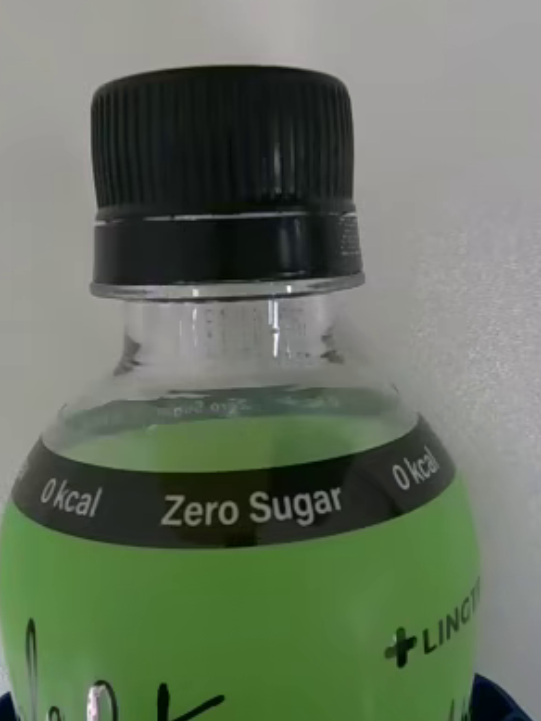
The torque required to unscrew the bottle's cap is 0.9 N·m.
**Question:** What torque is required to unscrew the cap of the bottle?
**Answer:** 0.9 N·m

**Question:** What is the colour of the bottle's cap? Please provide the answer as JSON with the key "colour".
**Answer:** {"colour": "black"}

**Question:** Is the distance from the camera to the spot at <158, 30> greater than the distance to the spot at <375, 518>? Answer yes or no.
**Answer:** Yes.

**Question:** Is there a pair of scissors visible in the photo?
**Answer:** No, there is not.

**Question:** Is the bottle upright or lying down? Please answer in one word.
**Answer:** Upright

